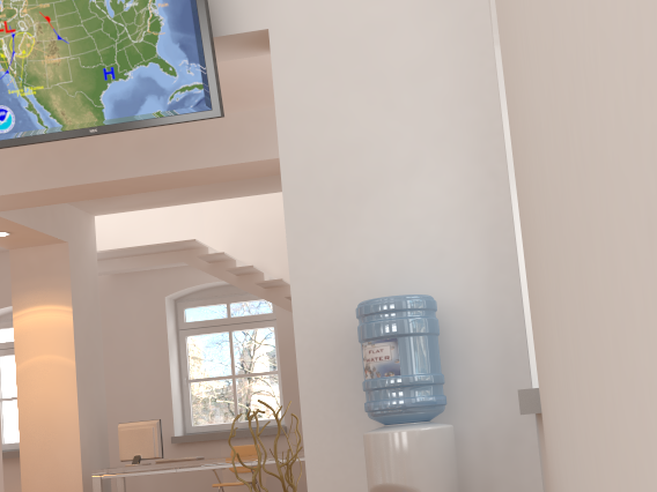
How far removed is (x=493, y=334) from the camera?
16.0 feet

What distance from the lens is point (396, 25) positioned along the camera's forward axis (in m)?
5.22

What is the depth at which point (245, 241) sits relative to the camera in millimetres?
11884

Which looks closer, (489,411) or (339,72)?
(489,411)

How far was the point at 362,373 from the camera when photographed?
497 cm

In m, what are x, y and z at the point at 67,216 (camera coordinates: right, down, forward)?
(-2.60, -0.29, 10.28)

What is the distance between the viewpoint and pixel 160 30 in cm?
526

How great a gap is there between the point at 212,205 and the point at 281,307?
1.48m

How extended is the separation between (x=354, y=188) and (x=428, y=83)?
2.09 feet

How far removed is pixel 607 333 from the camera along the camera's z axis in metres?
0.74

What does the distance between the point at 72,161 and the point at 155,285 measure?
4.05 meters

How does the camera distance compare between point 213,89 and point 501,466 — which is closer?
point 501,466

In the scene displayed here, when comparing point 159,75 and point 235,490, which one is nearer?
point 159,75

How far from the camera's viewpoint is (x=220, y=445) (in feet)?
37.9

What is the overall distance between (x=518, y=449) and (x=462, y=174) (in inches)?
53.3

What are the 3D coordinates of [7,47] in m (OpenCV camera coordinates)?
(-1.66, -1.02, 5.39)

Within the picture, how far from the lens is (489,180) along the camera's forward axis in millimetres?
5007

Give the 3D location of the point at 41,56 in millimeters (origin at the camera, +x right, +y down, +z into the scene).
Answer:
(-1480, -977, 5362)

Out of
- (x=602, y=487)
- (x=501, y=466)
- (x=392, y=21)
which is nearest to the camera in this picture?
(x=602, y=487)

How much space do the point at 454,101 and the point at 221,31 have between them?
127 centimetres

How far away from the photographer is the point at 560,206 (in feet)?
3.74

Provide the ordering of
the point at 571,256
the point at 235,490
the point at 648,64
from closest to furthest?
the point at 648,64 < the point at 571,256 < the point at 235,490

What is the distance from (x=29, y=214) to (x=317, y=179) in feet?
16.6
